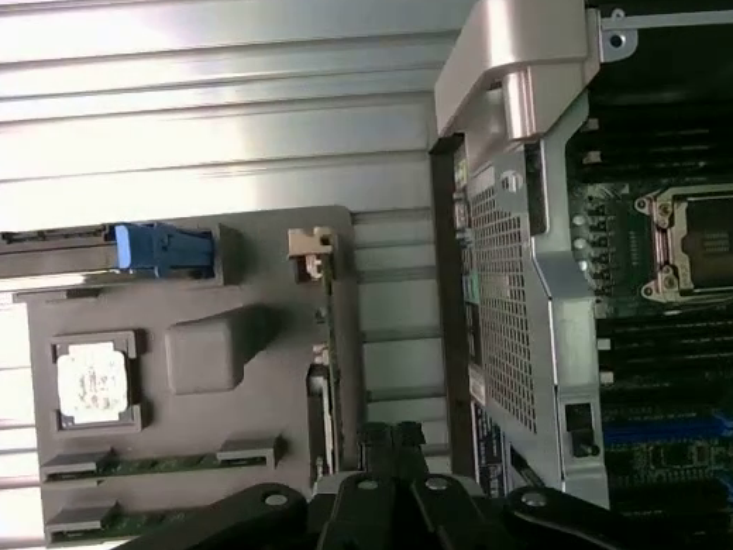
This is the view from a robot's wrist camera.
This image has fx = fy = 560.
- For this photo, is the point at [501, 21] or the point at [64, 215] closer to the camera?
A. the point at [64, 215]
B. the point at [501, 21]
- B.
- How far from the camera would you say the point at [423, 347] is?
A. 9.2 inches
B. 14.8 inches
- B.
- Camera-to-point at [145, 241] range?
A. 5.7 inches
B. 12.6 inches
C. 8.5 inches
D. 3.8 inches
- C.
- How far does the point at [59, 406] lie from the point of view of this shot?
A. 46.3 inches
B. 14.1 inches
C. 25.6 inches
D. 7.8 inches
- B.
